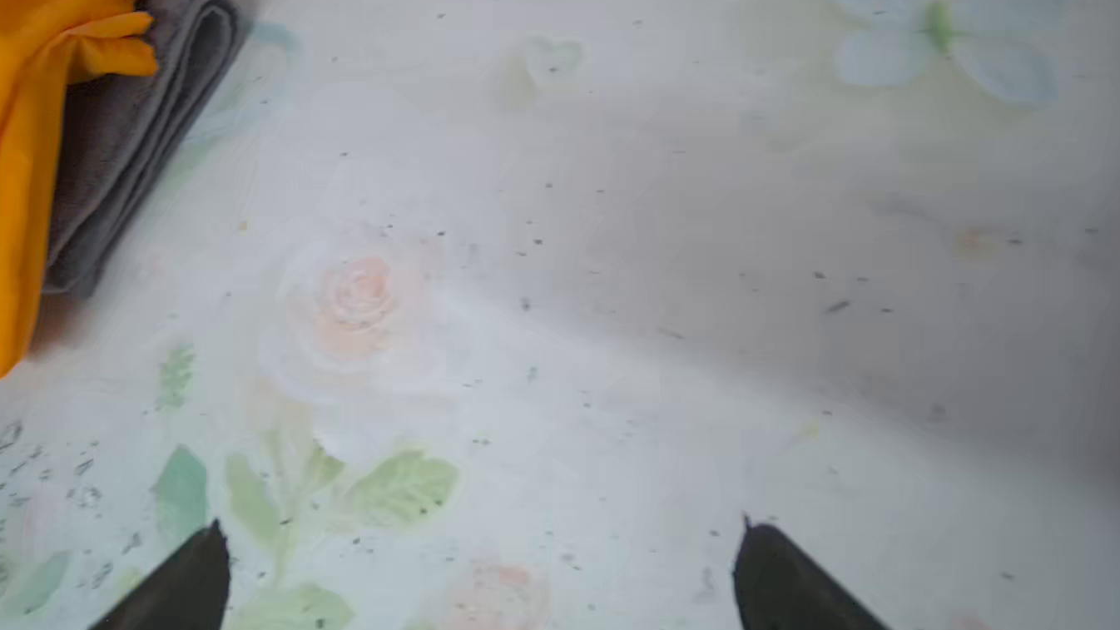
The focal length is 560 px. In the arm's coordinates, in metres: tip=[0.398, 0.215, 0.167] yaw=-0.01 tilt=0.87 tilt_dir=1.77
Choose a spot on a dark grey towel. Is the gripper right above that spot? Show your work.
Dark grey towel: at (130, 117)
Spot straight below the gripper: (569, 508)
Offset right in the picture ~ -0.243 m
Offset up in the picture ~ 0.198 m
Picture right, in the arm's axes = (cos(yaw), sin(yaw)) = (cos(-0.01), sin(-0.01)) = (1.000, -0.010)
Picture up, in the arm's axes = (-sin(yaw), cos(yaw)) = (0.010, 1.000)
Move = offset right * picture right + offset up * picture up = -0.243 * (1.000, -0.010) + 0.198 * (0.010, 1.000) = (-0.241, 0.200) m
Goal = tip + move = (0.398, 0.215) + (-0.241, 0.200) = (0.157, 0.415) m
Distance to move = sqrt((-0.241)**2 + 0.200**2) = 0.313 m
Lined up (within 0.02 m)? 0.313 >= 0.02, so no
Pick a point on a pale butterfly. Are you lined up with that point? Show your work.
Pale butterfly: at (978, 31)
Spot straight below the gripper: (569, 508)
Offset right in the picture ~ 0.204 m
Offset up in the picture ~ 0.192 m
Picture right, in the arm's axes = (cos(yaw), sin(yaw)) = (cos(-0.01), sin(-0.01)) = (1.000, -0.010)
Picture up, in the arm's axes = (-sin(yaw), cos(yaw)) = (0.010, 1.000)
Move = offset right * picture right + offset up * picture up = 0.204 * (1.000, -0.010) + 0.192 * (0.010, 1.000) = (0.206, 0.190) m
Goal = tip + move = (0.398, 0.215) + (0.206, 0.190) = (0.604, 0.405) m
Distance to move = sqrt(0.206**2 + 0.190**2) = 0.280 m
Lined up (within 0.02 m)? 0.280 >= 0.02, so no
